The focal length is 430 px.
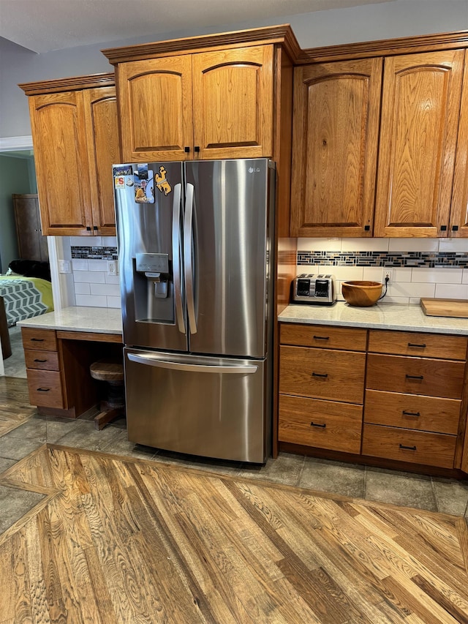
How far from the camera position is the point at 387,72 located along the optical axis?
7.68ft

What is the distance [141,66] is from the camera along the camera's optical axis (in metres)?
2.35

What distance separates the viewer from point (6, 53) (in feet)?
11.1

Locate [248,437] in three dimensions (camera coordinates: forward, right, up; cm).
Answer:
(244, 8, -72)

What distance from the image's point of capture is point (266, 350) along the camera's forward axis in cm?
238

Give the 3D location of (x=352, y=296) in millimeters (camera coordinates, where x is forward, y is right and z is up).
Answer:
(2680, 745, 96)

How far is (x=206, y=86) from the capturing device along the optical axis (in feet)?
7.41

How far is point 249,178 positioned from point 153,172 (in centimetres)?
54

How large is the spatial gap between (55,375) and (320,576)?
217cm

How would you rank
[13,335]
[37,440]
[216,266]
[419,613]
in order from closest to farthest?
[419,613] < [216,266] < [37,440] < [13,335]

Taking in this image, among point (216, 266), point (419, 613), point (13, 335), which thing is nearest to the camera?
point (419, 613)

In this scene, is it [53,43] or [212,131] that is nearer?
[212,131]

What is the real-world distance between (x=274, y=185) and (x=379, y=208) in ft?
2.25

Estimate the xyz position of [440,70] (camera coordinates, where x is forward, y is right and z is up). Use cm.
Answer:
(228, 110, 128)

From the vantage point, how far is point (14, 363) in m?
4.44

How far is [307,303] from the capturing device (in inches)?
108

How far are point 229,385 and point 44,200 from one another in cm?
194

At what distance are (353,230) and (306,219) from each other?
0.96 ft

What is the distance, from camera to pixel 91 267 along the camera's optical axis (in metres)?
3.49

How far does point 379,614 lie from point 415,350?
1.22m

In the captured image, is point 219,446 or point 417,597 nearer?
point 417,597

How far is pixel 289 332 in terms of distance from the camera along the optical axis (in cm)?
246

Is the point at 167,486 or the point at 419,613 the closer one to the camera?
the point at 419,613
